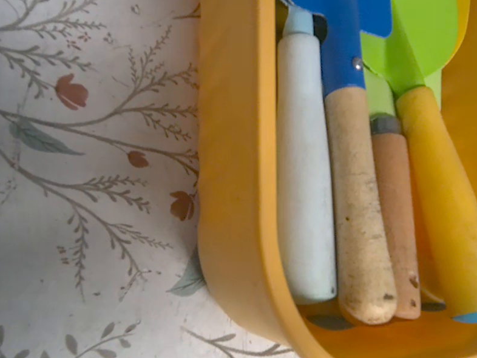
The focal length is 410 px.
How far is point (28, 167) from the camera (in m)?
0.136
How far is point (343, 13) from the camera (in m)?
0.173
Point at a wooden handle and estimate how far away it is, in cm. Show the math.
Pixel: (366, 286)
Edges: (352, 86), (369, 324)
Span in pixels = √((369 - 352)² + (324 - 86)²) = 239 px
Real span ≈ 9.1 cm
Distance = focal length × real span / span in pixels = 410 × 9.1 / 239 = 15.6 cm
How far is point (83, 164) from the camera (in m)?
0.146
